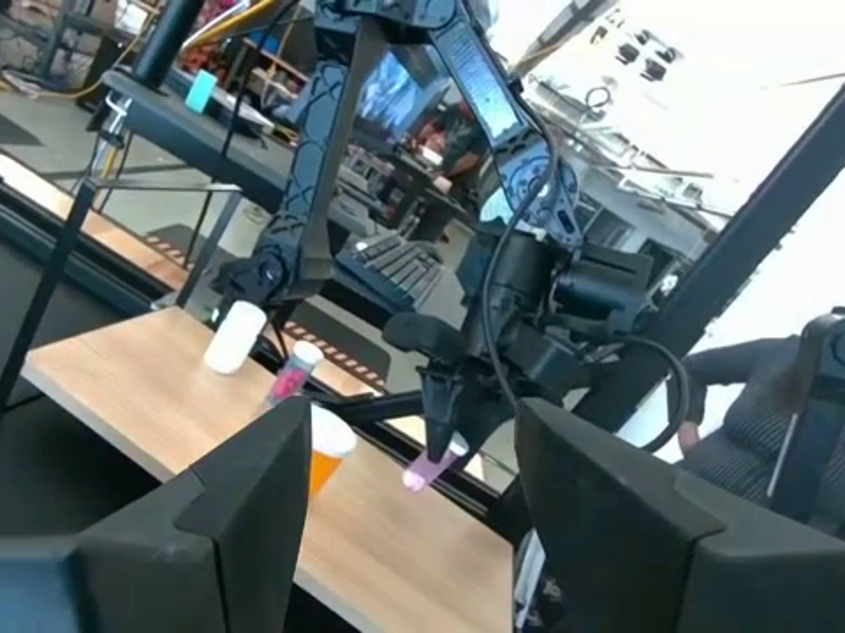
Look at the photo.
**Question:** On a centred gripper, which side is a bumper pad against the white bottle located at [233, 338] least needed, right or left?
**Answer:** Right

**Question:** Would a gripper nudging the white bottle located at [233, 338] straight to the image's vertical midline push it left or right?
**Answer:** Right

